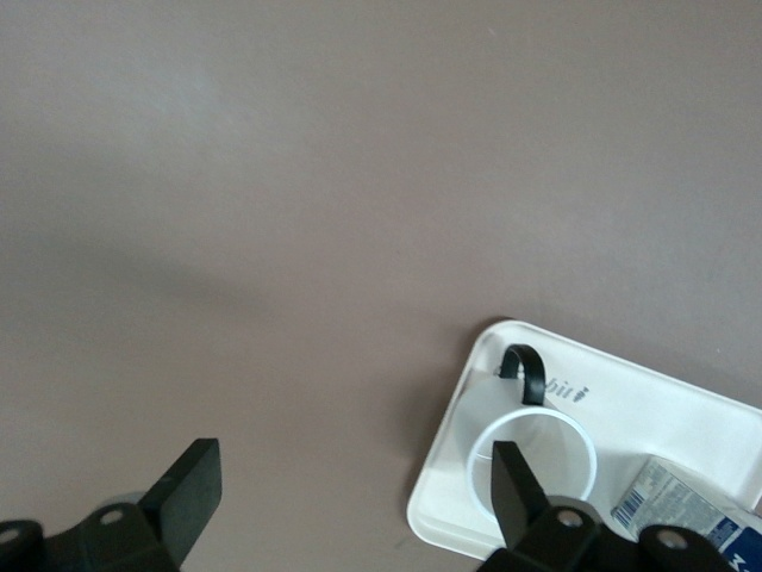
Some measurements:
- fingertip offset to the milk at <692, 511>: right: 24.9 cm, down: 12.6 cm and forward: 18.1 cm
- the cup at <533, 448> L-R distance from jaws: right: 14.1 cm
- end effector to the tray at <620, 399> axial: 24.5 cm
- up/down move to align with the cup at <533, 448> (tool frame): down: 9.7 cm
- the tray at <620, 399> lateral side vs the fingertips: right
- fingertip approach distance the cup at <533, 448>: 23.2 cm
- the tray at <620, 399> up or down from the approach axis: down
